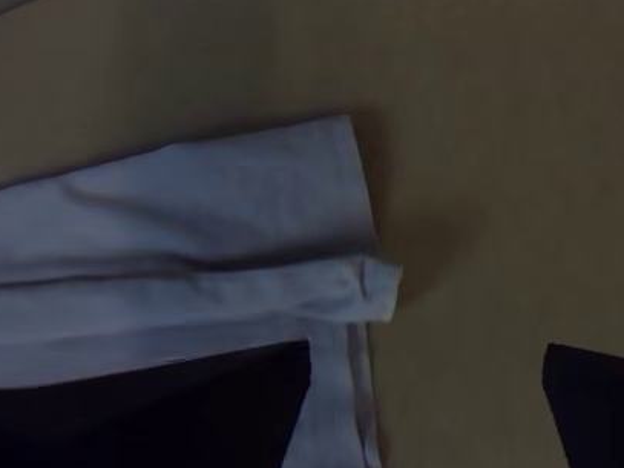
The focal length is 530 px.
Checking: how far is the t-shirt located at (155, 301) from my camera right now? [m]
0.282

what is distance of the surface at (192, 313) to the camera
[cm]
27.8

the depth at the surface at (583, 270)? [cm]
25.3

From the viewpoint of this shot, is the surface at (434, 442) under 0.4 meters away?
Yes

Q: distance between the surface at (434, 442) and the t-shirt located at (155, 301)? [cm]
16.5

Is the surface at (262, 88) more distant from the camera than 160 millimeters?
Yes

